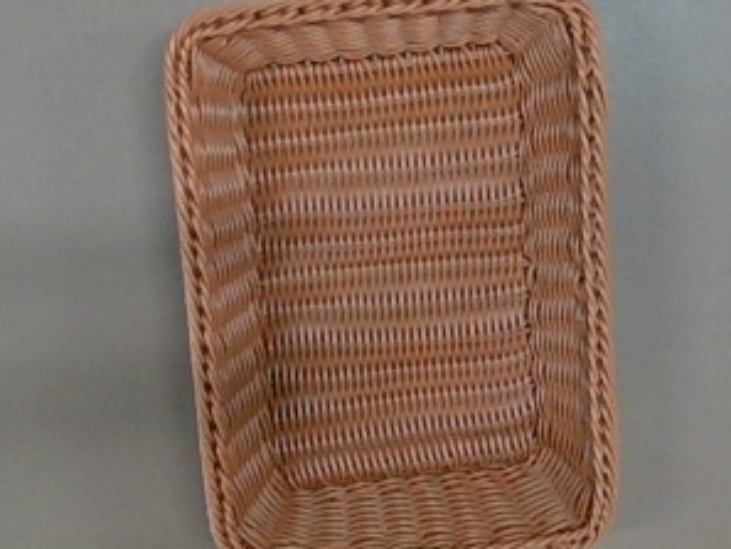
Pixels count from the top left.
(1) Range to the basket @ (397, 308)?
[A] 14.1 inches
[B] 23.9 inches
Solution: B
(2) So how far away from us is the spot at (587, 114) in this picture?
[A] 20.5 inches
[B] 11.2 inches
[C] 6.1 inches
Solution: A
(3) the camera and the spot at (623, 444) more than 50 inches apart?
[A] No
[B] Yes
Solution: A
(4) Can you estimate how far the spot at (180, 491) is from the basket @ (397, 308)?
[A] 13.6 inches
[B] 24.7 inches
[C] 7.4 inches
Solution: C
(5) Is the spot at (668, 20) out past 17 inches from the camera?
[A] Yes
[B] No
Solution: A
